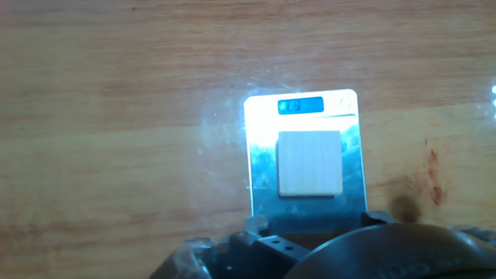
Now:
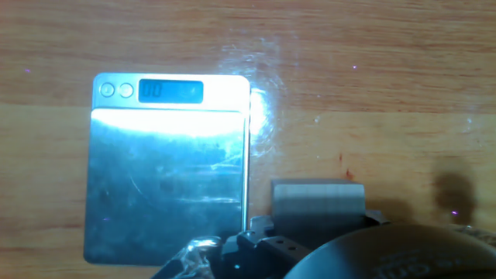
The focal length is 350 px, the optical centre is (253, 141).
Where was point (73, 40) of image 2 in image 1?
[221, 76]
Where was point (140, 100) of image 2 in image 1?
[279, 114]
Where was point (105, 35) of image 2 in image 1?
[243, 70]
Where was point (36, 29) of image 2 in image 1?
[192, 70]
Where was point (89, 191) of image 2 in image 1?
[253, 182]
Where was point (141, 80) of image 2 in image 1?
[278, 101]
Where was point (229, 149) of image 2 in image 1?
[349, 142]
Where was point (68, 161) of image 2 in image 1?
[228, 163]
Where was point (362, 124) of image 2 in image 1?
[438, 115]
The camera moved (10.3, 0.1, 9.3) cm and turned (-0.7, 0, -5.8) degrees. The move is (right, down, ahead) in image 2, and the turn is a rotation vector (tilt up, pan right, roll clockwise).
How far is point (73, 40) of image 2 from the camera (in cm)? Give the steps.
Match in image 1: (221, 76)
Lens distortion: small
With the camera's turn undone = (221, 76) rotated by (0.7, 0, 5.8) degrees = (228, 69)
Parallax in x = 228 - 73 = 155 px
Pixels from centre = 228 - 253 = -25 px
Depth = (focal length * move right - pixels from centre * move ahead) / parallax = (350 * 10.3 - (-25) * 9.3) / 155 = (3605 - (-232.5)) / 155 = 3837.5 / 155 = 24.8 cm
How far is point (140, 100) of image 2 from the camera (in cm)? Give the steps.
Match in image 1: (279, 114)
Lens distortion: small
With the camera's turn undone = (279, 114) rotated by (0.7, 0, 5.8) degrees = (282, 112)
Parallax in x = 282 - 140 = 142 px
Pixels from centre = 282 - 253 = 29 px
Depth = (focal length * move right - pixels from centre * move ahead) / parallax = (350 * 10.3 - 29 * 9.3) / 142 = (3605 - 269.7) / 142 = 3335.3 / 142 = 23.5 cm
